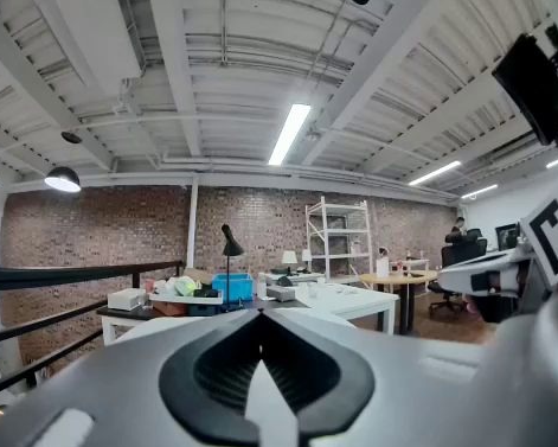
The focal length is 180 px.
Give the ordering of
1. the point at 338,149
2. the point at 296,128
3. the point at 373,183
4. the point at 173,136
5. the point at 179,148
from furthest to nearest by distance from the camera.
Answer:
the point at 373,183 > the point at 338,149 > the point at 179,148 > the point at 173,136 > the point at 296,128

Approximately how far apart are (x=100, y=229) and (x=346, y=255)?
176.37 inches

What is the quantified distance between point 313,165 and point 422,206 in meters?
3.683

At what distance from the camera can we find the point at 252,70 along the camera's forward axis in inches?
62.74

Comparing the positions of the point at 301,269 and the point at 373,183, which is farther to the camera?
the point at 373,183

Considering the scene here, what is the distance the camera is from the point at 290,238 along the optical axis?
335.8 centimetres

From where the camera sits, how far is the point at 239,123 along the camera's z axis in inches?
95.71

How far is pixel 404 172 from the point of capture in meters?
4.194

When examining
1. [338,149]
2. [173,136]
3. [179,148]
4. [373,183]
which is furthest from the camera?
[373,183]

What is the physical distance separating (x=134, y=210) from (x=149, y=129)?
1.491 m

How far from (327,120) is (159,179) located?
9.947 ft

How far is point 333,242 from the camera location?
358.9 cm

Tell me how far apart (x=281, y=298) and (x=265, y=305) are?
0.130 meters

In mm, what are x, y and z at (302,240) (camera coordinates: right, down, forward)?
(453, 315, 3418)

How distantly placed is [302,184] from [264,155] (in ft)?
3.139

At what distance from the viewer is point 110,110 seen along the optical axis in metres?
1.584

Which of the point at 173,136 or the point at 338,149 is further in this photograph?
the point at 338,149

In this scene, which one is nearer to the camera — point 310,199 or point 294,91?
point 294,91

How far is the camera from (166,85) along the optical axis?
1.521 metres

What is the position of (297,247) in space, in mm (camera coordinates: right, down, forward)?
(359, 443, 3362)

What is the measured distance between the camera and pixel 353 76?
5.234ft

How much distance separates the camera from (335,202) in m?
3.843

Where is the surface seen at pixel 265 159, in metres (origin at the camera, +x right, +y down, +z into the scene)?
(-0.244, -1.287, 3.480)
